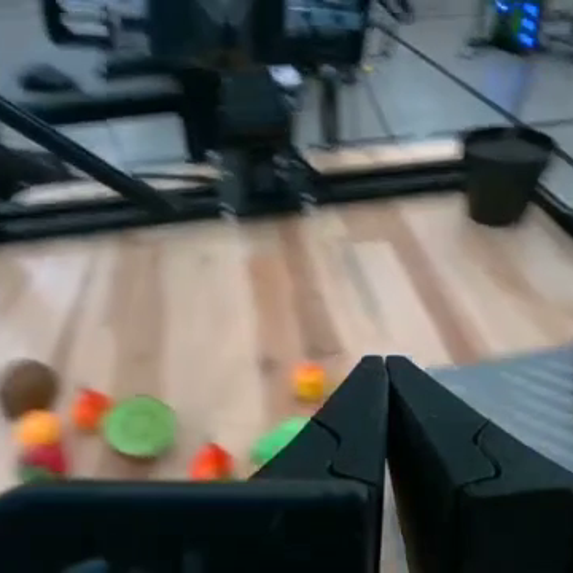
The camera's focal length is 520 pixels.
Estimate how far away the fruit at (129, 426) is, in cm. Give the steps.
Real span ≈ 5.1 cm
Edge pixels: (102, 426), (174, 426)
Apparent span = 174 − 102 = 72 px
Distance = focal length × real span / apparent span = 520 × 5.1 / 72 = 36.8 cm
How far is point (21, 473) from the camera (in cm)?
36.9
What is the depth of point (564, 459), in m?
0.24
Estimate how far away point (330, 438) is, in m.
0.07
